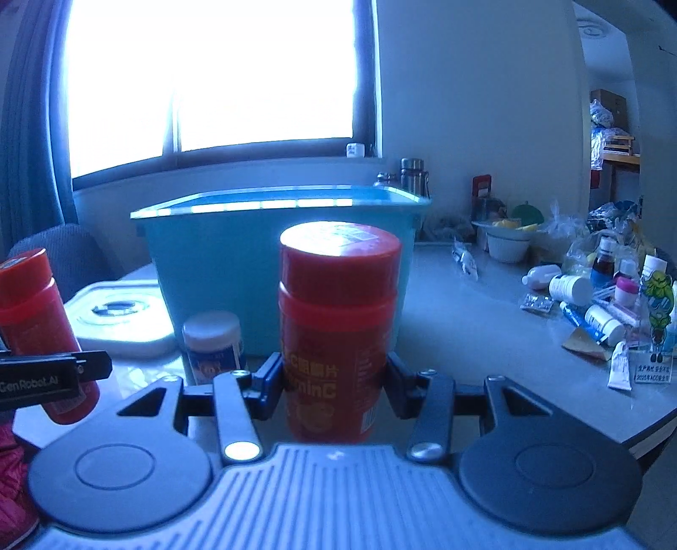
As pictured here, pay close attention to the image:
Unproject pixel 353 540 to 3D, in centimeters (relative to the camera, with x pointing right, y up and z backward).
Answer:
(0.1, -3.6, -3.5)

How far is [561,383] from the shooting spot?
0.260 meters

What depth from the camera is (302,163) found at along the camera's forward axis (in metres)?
0.820

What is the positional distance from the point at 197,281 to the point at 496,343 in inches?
13.30

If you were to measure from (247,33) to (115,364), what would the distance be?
99.2cm

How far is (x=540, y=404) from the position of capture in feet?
0.223

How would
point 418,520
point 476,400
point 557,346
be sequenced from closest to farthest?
point 418,520, point 476,400, point 557,346

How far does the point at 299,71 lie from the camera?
771mm

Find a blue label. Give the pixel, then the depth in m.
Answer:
(213,358), 0.206 m

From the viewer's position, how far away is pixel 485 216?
80.4 cm

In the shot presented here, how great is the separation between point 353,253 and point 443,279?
0.496m

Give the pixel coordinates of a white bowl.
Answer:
[507,241]

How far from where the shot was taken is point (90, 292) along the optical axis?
452 mm

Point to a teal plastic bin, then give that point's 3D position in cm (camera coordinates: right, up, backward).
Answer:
[237, 258], at (-9.4, 3.0, -26.8)

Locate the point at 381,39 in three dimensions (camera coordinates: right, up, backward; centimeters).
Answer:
(10.9, 71.5, -67.6)

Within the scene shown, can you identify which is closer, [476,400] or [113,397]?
[476,400]

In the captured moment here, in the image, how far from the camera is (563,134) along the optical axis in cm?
75.6

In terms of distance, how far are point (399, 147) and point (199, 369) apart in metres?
0.787

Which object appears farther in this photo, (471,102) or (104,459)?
(471,102)

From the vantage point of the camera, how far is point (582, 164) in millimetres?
787

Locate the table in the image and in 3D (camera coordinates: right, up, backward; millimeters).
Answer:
(486, 338), at (175, -56, -356)
